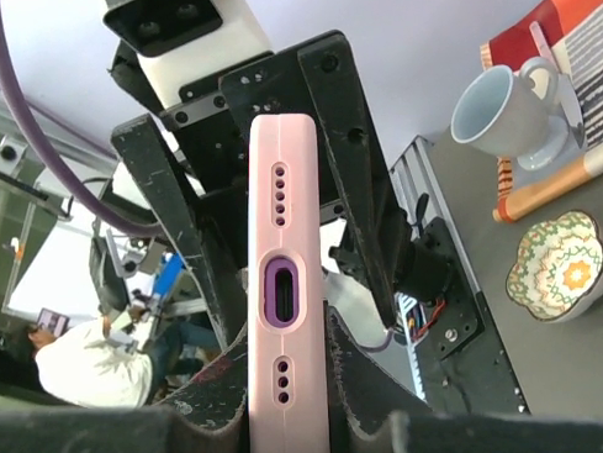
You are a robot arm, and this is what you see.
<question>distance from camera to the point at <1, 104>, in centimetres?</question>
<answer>~79.9 centimetres.</answer>
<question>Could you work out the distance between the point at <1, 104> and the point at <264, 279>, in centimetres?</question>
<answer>~88.7 centimetres.</answer>
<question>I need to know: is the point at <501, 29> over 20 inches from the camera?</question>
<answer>Yep.</answer>
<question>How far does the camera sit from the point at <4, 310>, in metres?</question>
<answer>~4.032 metres.</answer>
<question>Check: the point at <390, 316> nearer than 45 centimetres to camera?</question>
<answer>Yep.</answer>
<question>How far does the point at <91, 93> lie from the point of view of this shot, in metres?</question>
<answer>~0.791 metres.</answer>
